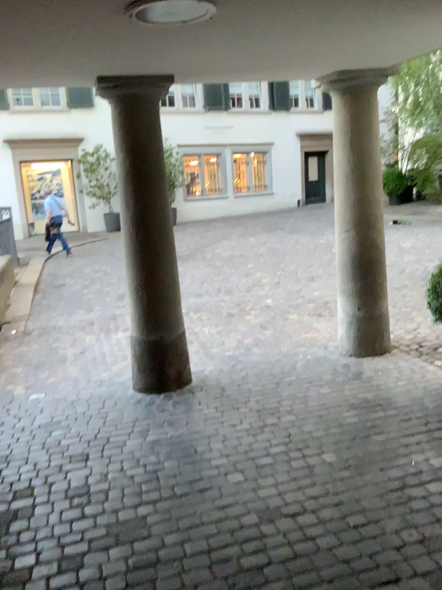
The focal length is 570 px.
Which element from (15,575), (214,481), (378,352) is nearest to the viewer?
(15,575)

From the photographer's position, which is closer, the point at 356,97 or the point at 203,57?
the point at 203,57

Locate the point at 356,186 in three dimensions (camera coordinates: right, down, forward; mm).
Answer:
(1047, -841, 4393)

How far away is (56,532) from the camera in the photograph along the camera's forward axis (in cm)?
256

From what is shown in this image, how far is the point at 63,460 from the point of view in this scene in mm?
3294

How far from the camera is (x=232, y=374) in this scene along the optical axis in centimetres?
456

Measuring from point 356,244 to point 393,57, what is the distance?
1510 millimetres

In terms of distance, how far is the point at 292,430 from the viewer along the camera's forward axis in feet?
11.1

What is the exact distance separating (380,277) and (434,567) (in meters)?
2.75

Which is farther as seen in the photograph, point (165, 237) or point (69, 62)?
point (165, 237)

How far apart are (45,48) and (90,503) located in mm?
2179

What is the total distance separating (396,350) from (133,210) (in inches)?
97.4

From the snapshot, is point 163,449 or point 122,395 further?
point 122,395

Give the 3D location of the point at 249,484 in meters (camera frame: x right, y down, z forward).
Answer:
(0.14, 0.94, 2.83)

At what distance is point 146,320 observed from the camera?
414 centimetres

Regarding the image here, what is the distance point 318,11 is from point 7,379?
385cm

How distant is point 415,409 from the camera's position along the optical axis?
354cm

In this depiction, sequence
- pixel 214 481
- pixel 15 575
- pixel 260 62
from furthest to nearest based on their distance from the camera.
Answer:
1. pixel 260 62
2. pixel 214 481
3. pixel 15 575

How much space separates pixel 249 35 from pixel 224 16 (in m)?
0.32

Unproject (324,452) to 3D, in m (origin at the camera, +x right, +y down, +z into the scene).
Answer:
(0.56, 0.85, 3.08)

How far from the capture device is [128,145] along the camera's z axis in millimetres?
3897

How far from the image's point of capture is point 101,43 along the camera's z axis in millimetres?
2676

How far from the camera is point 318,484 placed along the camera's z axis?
109 inches
